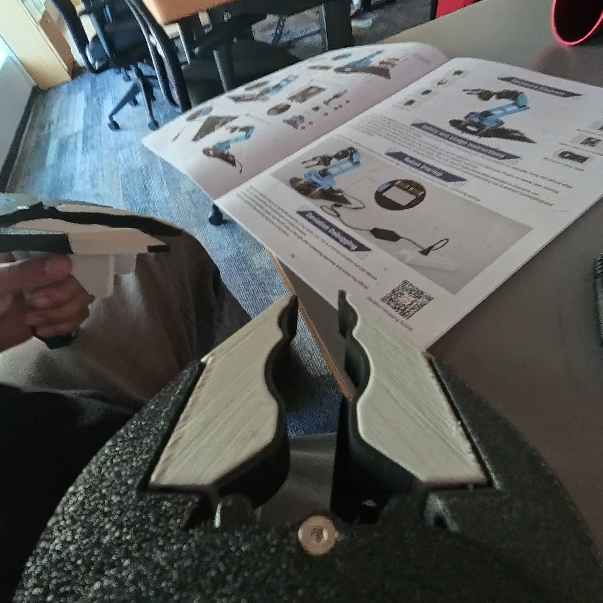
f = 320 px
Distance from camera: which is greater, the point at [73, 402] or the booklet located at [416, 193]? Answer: the point at [73, 402]
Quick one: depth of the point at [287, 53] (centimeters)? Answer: 128.3 cm
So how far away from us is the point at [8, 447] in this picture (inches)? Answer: 8.4 in
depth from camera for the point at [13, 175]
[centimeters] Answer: 244.1 cm
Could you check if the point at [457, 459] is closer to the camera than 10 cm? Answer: yes
